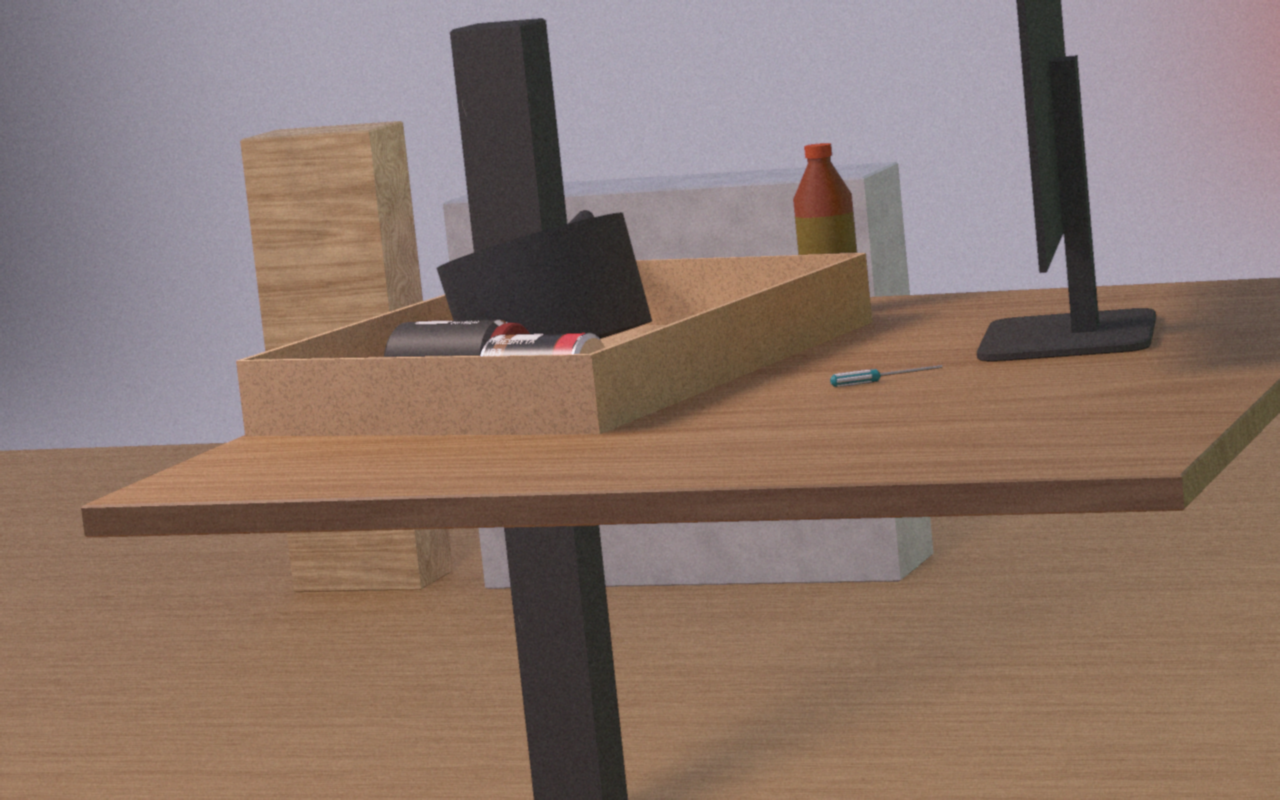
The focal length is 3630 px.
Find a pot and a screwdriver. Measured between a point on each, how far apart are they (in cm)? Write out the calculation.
Pot: pixel (553, 280), depth ≈ 362.0 cm
Screwdriver: pixel (869, 376), depth ≈ 348.6 cm
Gap across the image ≈ 32.1 cm
Depth gap = 362.0 - 348.6 = 13.4 cm
Total distance = √(gap across the image² + depth gap²) = √(32.1² + 13.4²) = 34.8 cm
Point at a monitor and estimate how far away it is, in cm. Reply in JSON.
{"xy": [1060, 208], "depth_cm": 359.6}
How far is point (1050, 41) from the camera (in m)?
3.62
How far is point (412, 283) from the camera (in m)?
7.14
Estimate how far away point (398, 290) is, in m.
7.08
